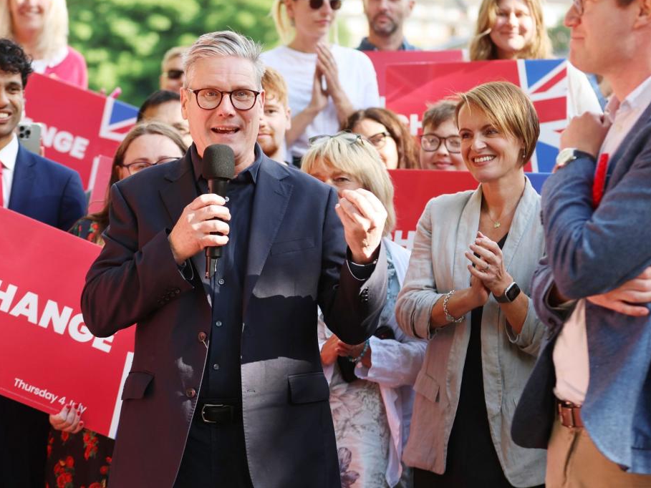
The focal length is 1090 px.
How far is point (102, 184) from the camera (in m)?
5.926
